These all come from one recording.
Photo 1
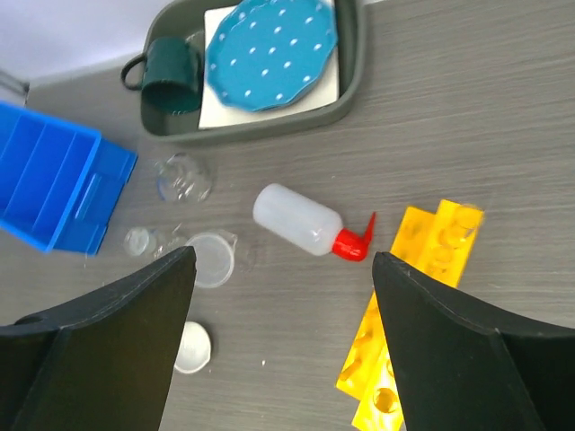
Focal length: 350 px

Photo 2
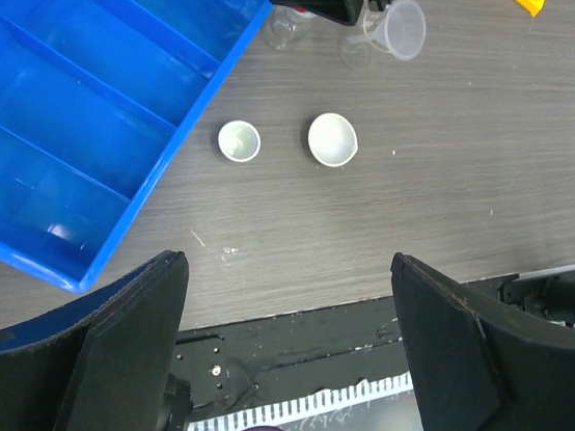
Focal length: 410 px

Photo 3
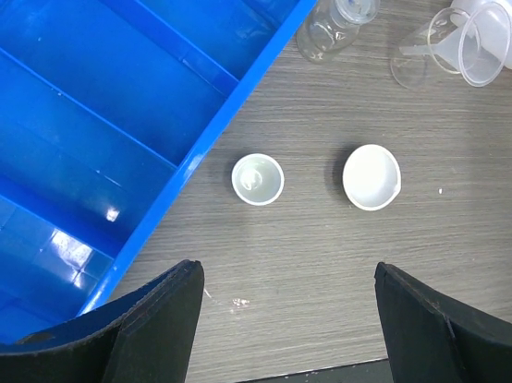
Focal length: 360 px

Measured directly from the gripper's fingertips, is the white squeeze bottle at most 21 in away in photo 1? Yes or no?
Yes
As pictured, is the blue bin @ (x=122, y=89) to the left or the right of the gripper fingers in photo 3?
Left
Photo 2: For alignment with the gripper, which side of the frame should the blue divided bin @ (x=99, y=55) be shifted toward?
Right
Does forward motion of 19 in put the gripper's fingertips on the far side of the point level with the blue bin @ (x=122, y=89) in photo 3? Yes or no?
Yes
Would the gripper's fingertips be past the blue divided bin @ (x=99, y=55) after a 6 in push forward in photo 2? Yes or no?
No
